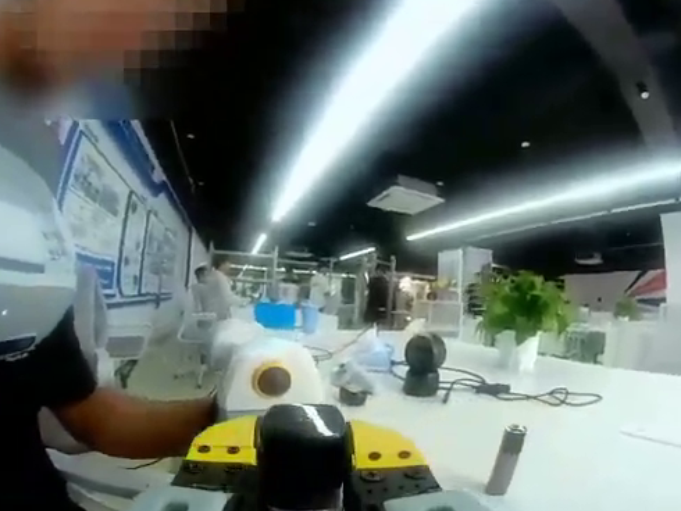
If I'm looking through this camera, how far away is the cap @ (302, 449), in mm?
83

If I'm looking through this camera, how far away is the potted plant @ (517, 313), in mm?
748

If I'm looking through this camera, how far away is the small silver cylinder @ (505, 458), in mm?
213

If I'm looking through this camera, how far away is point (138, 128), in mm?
2139

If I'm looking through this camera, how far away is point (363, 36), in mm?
1715

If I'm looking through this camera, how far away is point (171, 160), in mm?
3289

